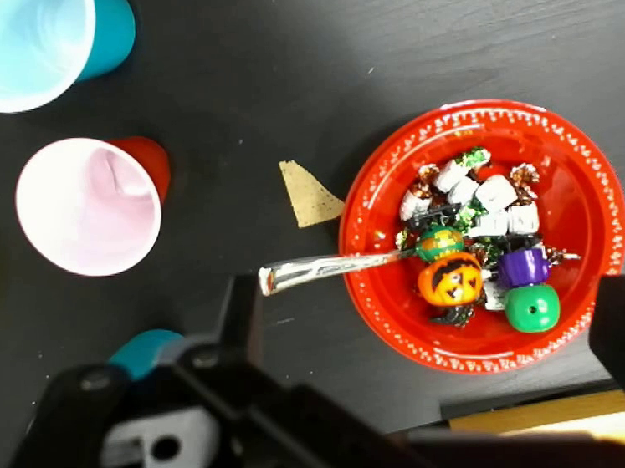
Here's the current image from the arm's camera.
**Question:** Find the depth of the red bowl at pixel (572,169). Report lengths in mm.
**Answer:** Roughly 376 millimetres.

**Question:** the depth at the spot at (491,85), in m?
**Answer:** 0.405 metres or so.

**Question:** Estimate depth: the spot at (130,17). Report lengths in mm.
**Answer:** Close to 391 millimetres.

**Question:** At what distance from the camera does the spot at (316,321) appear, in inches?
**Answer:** Somewhere near 17.8 inches.

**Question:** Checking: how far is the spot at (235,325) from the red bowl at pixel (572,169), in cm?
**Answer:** approx 30.9 centimetres

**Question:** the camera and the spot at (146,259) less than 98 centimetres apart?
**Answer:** Yes.

